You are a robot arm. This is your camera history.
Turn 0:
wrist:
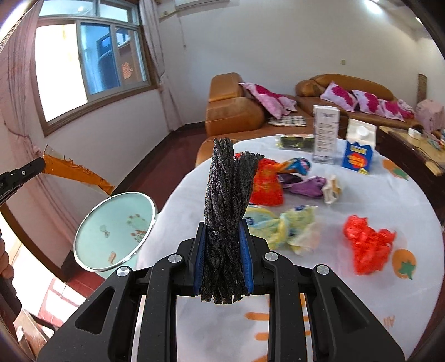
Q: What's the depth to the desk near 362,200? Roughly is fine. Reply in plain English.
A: Depth: 0.2 meters.
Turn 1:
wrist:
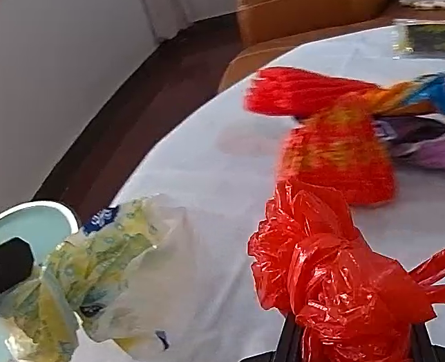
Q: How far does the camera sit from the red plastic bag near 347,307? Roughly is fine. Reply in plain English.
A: 0.1 meters or so.
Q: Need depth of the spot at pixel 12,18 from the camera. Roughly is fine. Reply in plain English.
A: 1.5 meters, roughly.
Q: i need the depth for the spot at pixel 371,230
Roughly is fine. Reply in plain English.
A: The camera is 0.2 meters from the spot at pixel 371,230.
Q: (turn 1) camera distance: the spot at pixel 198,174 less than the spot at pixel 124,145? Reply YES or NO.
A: YES
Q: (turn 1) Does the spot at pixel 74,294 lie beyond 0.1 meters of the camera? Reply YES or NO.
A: YES
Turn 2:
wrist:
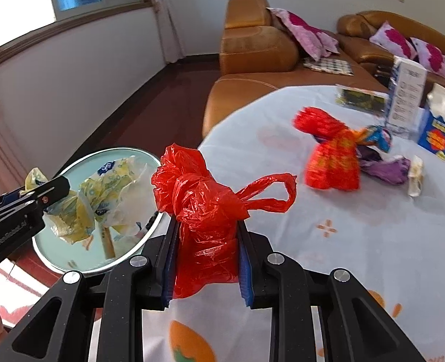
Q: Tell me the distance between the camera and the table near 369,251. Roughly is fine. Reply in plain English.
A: Depth: 0.2 meters.
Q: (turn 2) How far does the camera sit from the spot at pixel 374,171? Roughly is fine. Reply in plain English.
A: Estimated at 0.2 meters.
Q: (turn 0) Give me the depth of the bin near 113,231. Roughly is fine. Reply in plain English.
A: Its depth is about 0.4 meters.
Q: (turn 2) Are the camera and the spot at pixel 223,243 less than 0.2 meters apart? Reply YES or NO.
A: YES
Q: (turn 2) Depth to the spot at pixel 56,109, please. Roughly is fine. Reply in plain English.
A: It's about 1.0 meters away.
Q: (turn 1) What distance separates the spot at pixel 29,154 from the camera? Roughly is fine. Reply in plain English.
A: It's about 1.6 meters away.
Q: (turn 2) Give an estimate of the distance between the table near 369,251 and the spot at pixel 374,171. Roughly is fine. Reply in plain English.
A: approx 0.1 meters
